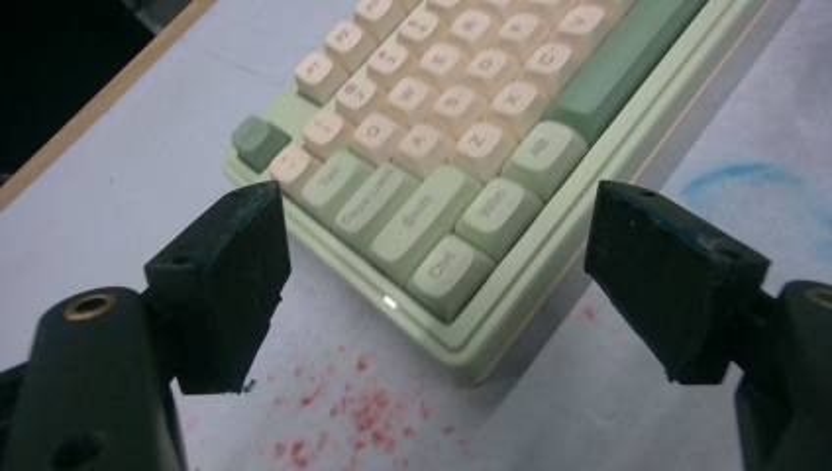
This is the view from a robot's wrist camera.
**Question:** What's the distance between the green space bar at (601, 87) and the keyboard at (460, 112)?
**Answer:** about 4.5 cm

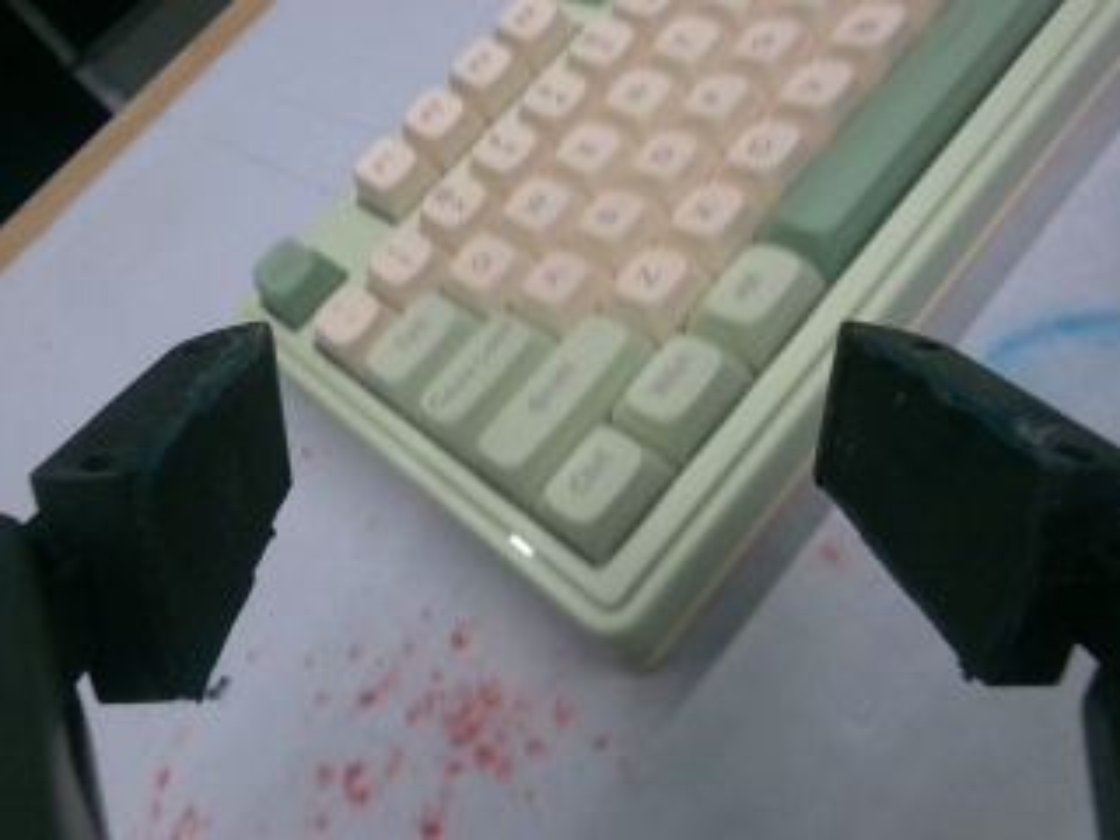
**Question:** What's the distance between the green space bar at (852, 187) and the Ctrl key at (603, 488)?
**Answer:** about 7.7 cm

